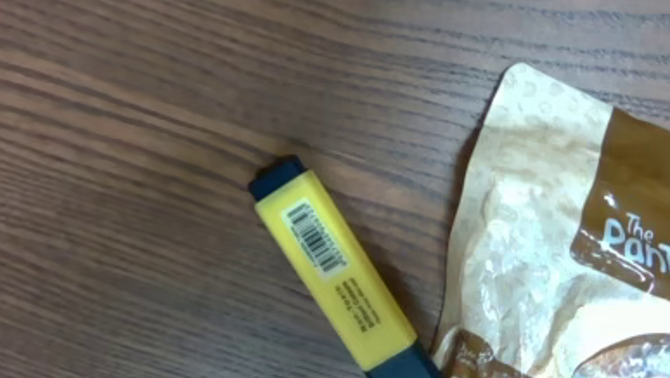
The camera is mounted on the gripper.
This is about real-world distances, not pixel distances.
Pixel <606, 58> and pixel <376, 94> are 9 centimetres apart.
Pixel <56, 97> lies at a distance from pixel <158, 359> of about 11 centimetres.
The photo places pixel <606, 58> at a depth of 20 centimetres.
The vector from pixel <255, 30> to pixel <180, 144> has a length of 5 centimetres.
Pixel <158, 359> is at a depth of 23 centimetres.
The estimated depth of pixel <255, 30> from the camera is 22 centimetres.
Pixel <163, 222> has a depth from the camera of 23 centimetres.
